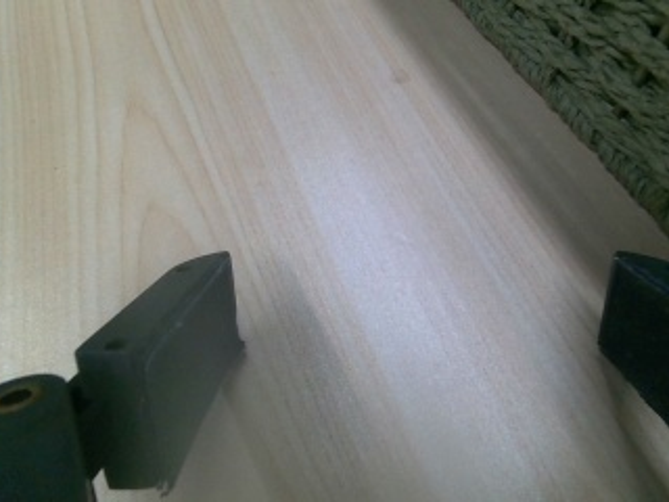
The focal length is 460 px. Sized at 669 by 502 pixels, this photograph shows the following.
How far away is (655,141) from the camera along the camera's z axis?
97 mm

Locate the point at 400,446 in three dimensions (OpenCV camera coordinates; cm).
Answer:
(1.3, 3.9, 9.0)

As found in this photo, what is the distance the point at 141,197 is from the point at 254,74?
0.053 metres

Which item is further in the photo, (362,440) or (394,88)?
(394,88)

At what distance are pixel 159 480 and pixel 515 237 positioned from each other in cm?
8.9

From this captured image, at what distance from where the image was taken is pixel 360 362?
99 millimetres

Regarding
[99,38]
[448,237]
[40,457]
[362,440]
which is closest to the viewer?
[40,457]

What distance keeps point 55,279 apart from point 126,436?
0.068 metres

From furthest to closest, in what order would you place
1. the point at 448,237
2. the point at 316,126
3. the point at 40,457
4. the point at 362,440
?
the point at 316,126 > the point at 448,237 > the point at 362,440 > the point at 40,457

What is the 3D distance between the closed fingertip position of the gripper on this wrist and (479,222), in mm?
22

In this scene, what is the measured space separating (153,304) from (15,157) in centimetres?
9.5

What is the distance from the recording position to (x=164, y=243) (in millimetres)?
118

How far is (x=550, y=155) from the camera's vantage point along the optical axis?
0.120 m

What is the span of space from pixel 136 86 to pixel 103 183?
0.037 metres

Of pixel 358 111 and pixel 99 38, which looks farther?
pixel 99 38

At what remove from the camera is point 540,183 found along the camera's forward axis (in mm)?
116

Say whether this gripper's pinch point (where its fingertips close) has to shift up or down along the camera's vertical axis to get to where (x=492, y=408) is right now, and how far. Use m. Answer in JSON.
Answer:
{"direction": "down", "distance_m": 0.026}

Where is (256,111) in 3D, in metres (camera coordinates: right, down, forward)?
(-0.023, -0.041, 0.138)

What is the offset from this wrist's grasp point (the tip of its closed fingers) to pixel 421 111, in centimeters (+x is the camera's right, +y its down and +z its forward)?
(0.6, -4.7, 2.1)

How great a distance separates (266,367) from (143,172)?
0.067 m

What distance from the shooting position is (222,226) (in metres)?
0.119

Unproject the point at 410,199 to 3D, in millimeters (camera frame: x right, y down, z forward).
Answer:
(20, -13, 118)

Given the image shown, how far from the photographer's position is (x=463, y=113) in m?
0.130

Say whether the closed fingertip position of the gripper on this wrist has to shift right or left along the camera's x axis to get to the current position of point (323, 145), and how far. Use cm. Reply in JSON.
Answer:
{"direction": "left", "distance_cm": 2.3}

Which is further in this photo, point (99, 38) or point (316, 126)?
point (99, 38)

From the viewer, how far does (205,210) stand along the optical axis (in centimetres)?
12.2

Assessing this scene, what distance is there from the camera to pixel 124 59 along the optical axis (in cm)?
15.5
